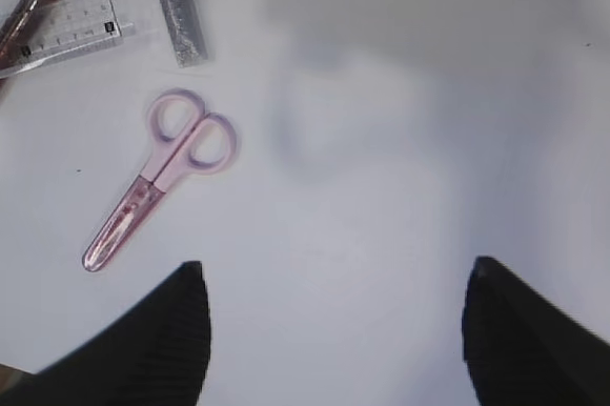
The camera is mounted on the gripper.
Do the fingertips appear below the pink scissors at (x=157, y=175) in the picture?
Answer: yes
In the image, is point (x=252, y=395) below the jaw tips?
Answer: yes
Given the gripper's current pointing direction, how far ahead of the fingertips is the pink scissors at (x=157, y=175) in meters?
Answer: 0.173 m
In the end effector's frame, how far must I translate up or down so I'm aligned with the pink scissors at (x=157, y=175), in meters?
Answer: 0.056 m down
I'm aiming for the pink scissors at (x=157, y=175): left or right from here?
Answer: left
